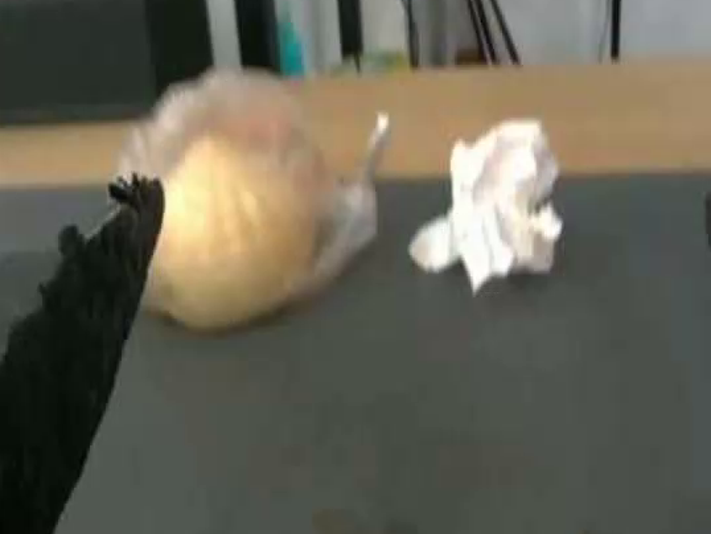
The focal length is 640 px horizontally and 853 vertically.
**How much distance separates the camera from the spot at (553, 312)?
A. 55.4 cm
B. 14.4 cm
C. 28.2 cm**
C

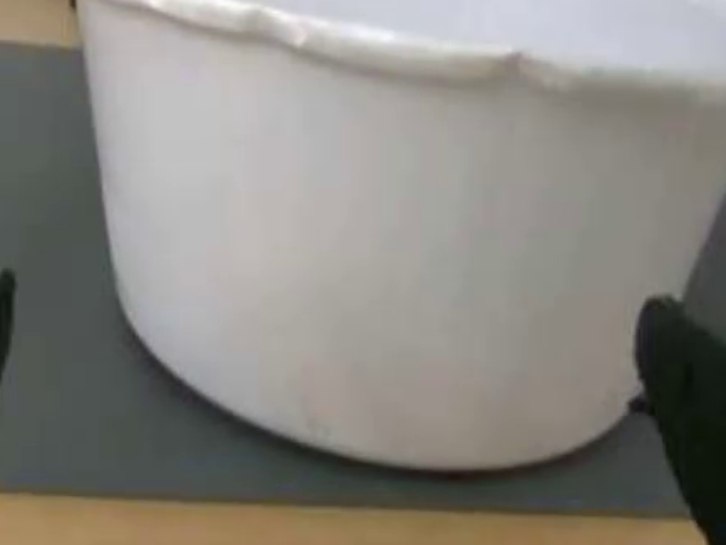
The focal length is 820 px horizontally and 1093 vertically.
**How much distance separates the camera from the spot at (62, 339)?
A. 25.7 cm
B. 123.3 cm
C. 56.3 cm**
A

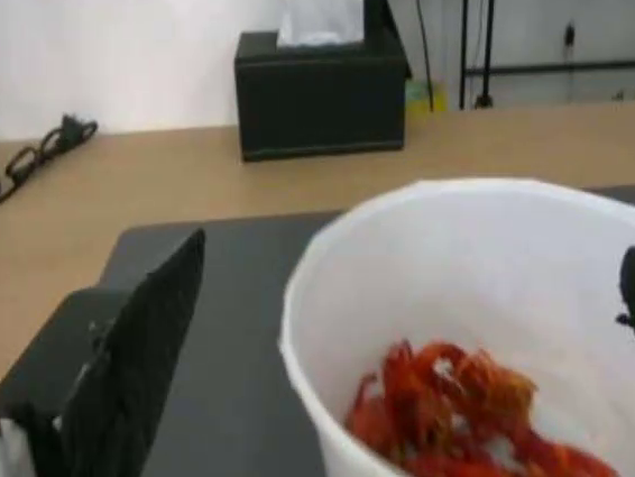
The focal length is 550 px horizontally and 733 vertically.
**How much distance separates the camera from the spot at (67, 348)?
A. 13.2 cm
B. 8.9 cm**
B

